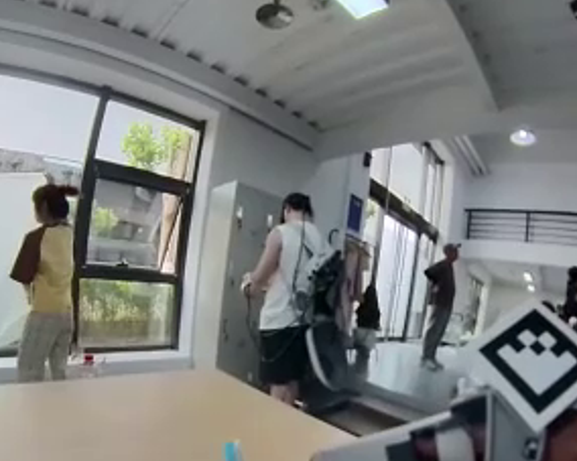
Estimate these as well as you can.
The camera is separated from the spot at pixel x=464, y=157 by 6.44 m.
Measured point to point, the spot at pixel x=45, y=143 and the spot at pixel x=413, y=433 are 2.73 m apart.
The distance from the spot at pixel x=173, y=273 to the spot at pixel x=506, y=439 is 2.73 m.
